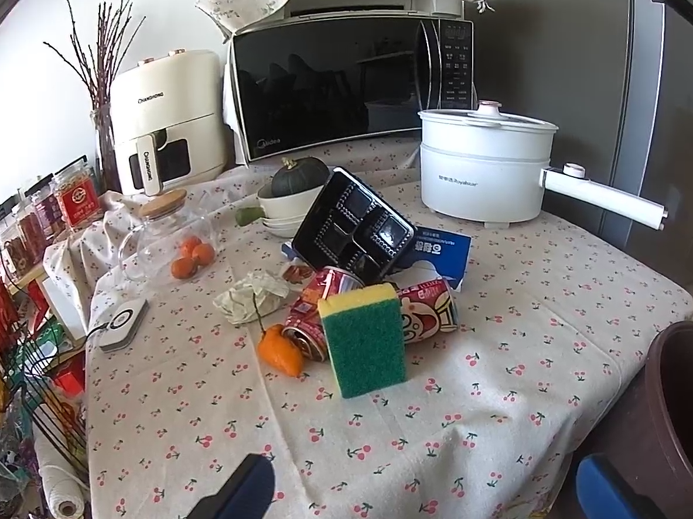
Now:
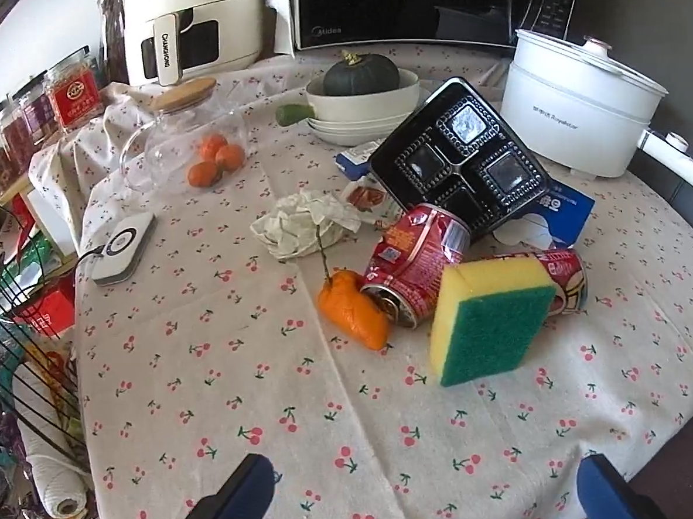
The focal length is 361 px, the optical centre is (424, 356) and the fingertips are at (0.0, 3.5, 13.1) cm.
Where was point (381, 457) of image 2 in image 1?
[292, 450]
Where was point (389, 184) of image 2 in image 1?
[307, 258]
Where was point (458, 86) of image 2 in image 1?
[340, 173]
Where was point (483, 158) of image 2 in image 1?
[372, 224]
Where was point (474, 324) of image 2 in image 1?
[338, 335]
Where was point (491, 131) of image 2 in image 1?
[373, 202]
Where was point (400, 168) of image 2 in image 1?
[319, 246]
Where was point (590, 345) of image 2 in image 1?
[474, 353]
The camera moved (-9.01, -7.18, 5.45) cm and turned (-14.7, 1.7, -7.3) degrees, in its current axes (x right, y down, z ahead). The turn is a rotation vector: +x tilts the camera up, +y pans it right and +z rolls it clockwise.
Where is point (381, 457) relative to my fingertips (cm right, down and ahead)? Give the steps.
Match in image 1: (292, 450)
Lens distortion: small
Corrected for the turn = (292, 450) rotated by (14.7, -1.7, 7.3) degrees = (279, 338)
Shift in y = 338 - 457 = -119 px
Pixels from centre = 338 - 356 = -18 px
Depth = (focal length * move down - pixels from centre * move ahead) / shift = (361 * (-7.18) - (-18) * 5.45) / (-119) = (-2591.98 - (-98.1)) / (-119) = -2493.88 / (-119) = 21.0 cm
Right of the camera ~ -2.6 cm
Down from the camera ~ 6.0 cm
Offset = (right, down, depth) - fingertips = (-2.6, 6.0, 21.0) - (0.0, 3.5, 13.1) = (-2.6, 2.5, 7.9) cm
Would the fingertips close on that exact spot? no
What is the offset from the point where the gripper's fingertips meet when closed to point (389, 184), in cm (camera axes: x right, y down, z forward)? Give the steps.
Match in image 1: (307, 258)
Lens distortion: too large to triangulate
Depth by eye ~ 28.2 cm
Right of the camera ~ -2.9 cm
Down from the camera ~ -14.7 cm
Offset = (right, down, depth) - fingertips = (-2.9, -14.7, 28.2) - (0.0, 3.5, 13.1) = (-2.9, -18.2, 15.1) cm
Would the fingertips close on that exact spot? no
